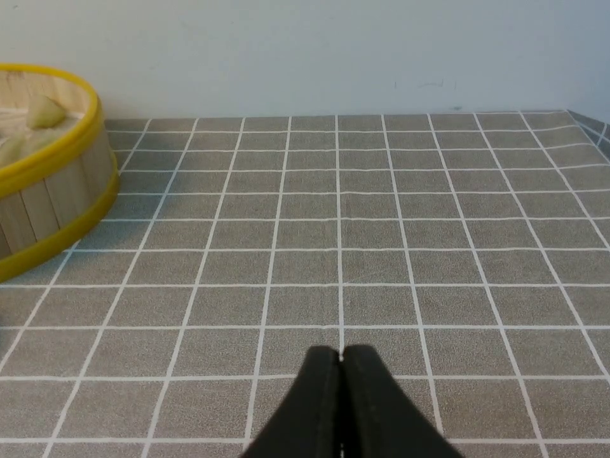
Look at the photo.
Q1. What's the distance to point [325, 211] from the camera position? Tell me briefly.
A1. It's 427 mm away.

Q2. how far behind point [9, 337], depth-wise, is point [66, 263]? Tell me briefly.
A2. About 54 mm further away.

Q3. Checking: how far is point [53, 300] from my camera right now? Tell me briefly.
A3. Maybe 349 mm.

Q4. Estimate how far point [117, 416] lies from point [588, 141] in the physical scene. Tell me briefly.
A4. approx 445 mm

